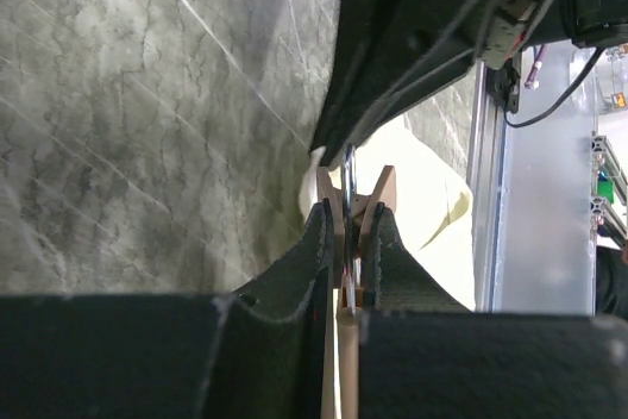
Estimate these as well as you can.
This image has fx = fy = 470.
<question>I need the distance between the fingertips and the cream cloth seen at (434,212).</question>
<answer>Distance from the claw tips to the cream cloth seen at (434,212) is estimated at 22.7 centimeters.</answer>
